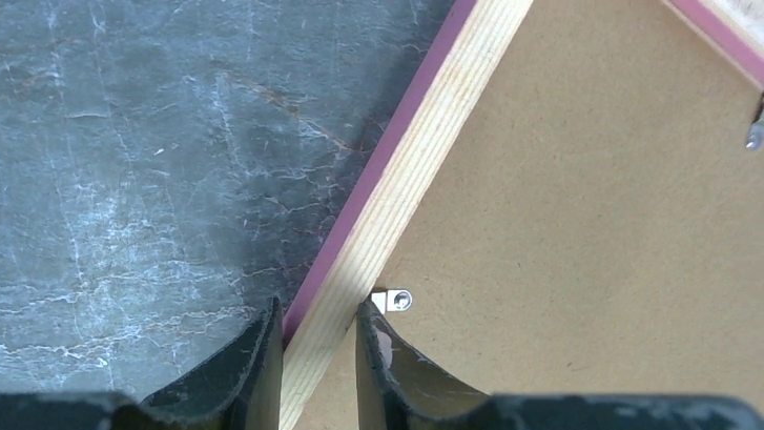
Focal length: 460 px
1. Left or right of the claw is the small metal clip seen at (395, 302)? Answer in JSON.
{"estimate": "right"}
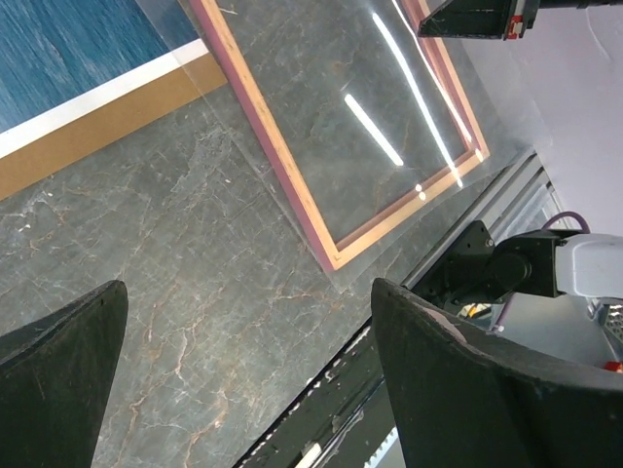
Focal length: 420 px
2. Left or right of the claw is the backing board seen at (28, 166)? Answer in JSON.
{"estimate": "left"}
